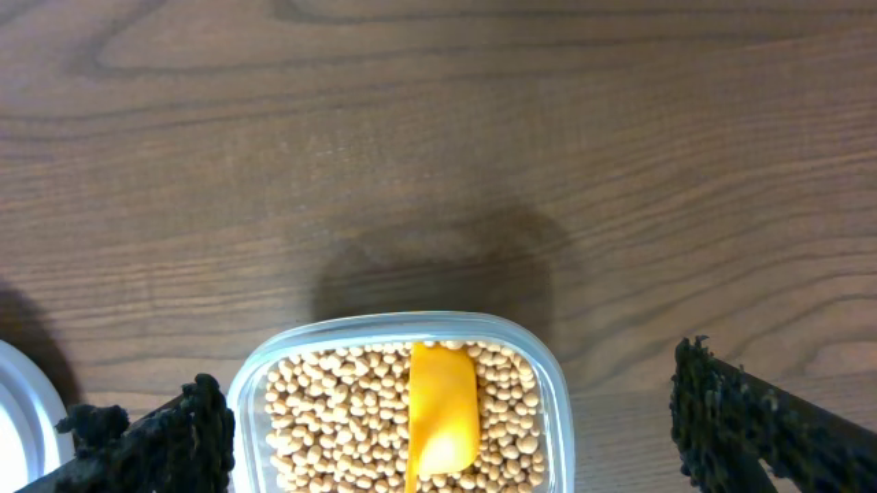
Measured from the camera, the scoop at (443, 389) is 21.0 centimeters away.
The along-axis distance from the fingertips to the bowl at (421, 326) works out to 10.1 centimeters.
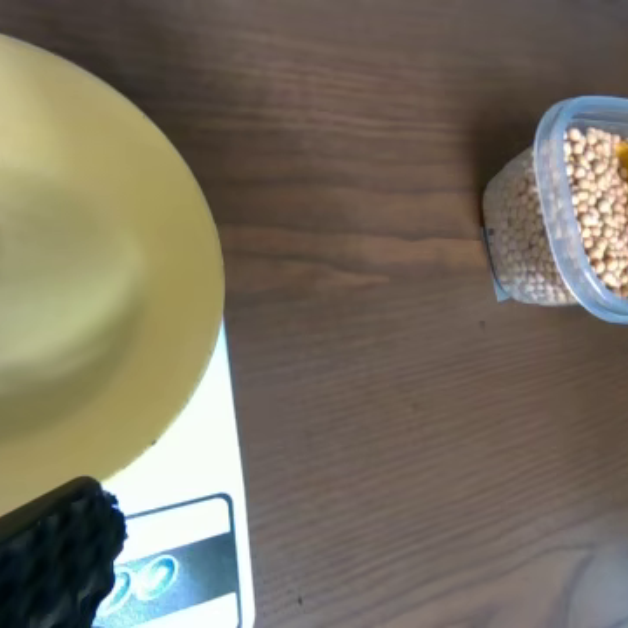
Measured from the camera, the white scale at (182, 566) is 20.2 centimeters away.
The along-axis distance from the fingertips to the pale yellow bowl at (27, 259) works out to 9.0 centimeters.
